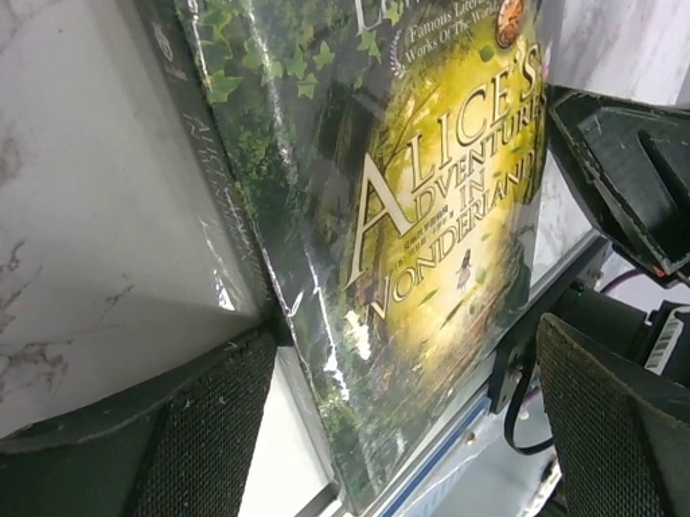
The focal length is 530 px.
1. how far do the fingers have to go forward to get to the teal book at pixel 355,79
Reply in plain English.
Depth-wise, along the approach, the teal book at pixel 355,79 lies in front of the fingers by 0.023 m.
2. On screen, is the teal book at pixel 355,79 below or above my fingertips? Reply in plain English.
In the picture, the teal book at pixel 355,79 is above the fingertips.
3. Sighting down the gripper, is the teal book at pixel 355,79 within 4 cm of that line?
No.
